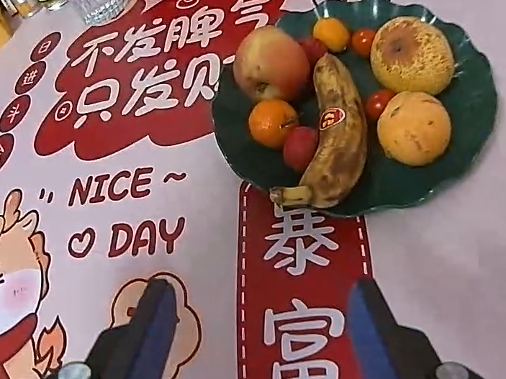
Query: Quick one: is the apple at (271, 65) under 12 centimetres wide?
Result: yep
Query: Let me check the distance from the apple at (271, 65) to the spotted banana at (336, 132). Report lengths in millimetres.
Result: I'd say 80 millimetres.
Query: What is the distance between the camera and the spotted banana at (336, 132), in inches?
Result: I'd estimate 12.2 inches.
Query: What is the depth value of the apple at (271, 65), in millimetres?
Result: I'd say 343 millimetres.
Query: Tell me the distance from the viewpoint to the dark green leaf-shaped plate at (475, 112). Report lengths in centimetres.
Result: Estimated at 31.0 centimetres.
